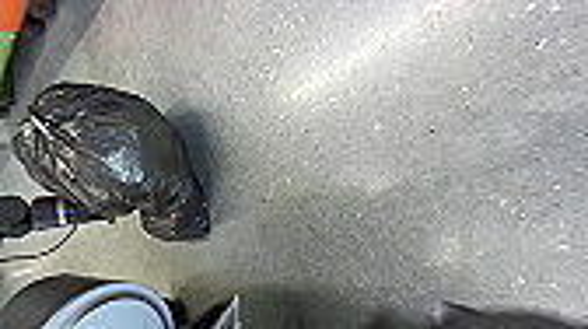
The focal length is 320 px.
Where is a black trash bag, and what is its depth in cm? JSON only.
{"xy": [99, 145], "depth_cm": 45.0}
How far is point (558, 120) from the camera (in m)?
0.291
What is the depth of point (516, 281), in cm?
32.3
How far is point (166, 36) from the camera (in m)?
0.638
